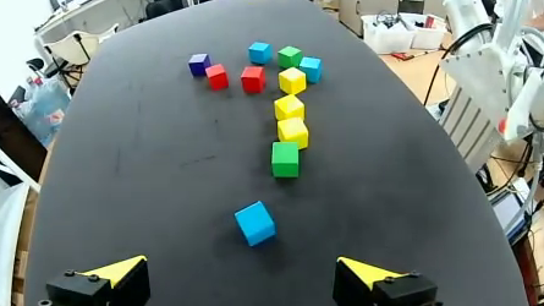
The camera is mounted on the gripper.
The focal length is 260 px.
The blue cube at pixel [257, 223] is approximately 3 cm in width.
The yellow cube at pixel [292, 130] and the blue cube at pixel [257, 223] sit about 12 cm from each other.
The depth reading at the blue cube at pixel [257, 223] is 25 cm.
